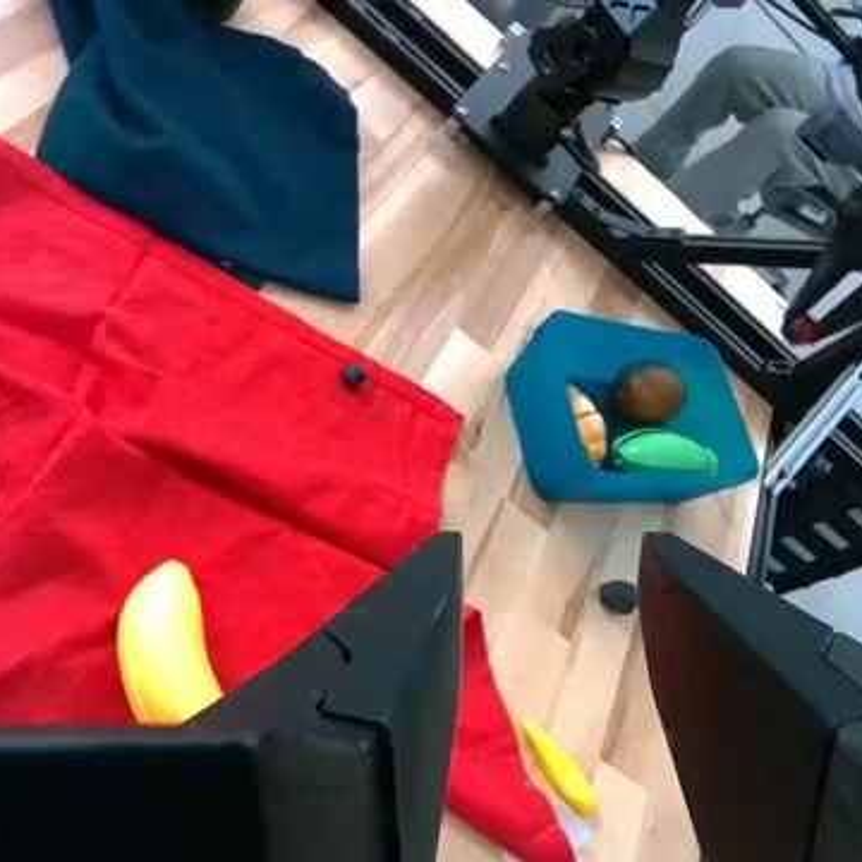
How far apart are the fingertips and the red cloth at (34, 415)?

35.2 cm

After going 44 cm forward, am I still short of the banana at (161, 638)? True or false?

false

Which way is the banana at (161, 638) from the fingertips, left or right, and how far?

left by 15.9 cm

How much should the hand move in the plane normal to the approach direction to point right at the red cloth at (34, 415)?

left by 23.3 cm and down by 6.2 cm

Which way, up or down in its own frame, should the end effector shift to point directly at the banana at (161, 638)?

down

